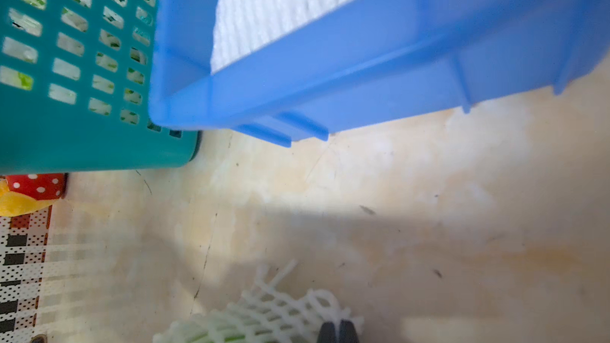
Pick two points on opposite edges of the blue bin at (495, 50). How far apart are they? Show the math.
Real size ≈ 13.5 cm
Edge pixels: (153, 60), (601, 60)
Size in pixels = 601 - 153 = 448 px
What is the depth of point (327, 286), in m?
0.113
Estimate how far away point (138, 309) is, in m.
0.216
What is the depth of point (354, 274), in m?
0.107
